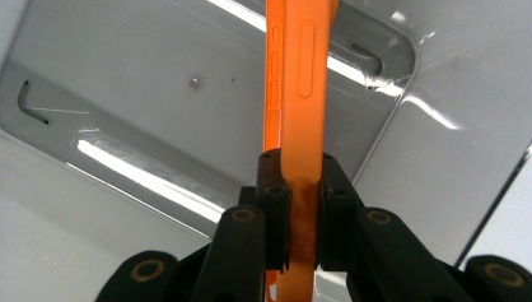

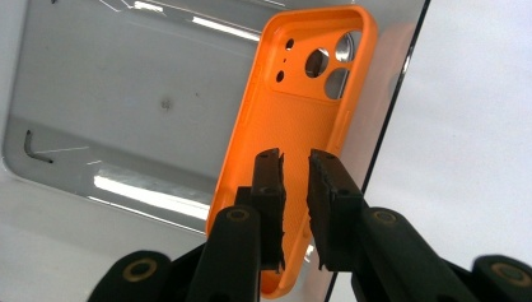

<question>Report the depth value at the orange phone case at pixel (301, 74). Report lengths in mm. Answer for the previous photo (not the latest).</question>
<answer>72 millimeters</answer>
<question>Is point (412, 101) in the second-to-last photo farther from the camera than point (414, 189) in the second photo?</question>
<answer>no</answer>
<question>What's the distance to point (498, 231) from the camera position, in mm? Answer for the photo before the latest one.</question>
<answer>167 millimeters</answer>
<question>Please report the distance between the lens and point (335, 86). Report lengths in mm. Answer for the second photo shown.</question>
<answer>130 millimeters</answer>
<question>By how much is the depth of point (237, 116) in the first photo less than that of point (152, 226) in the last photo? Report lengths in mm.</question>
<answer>36 millimeters</answer>
